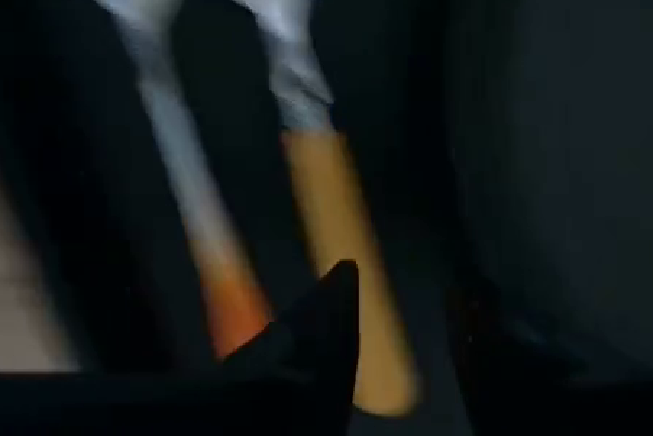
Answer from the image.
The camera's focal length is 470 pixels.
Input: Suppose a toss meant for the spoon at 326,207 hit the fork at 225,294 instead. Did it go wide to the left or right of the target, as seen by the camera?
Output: left
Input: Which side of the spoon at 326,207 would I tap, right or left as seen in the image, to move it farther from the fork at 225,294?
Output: left
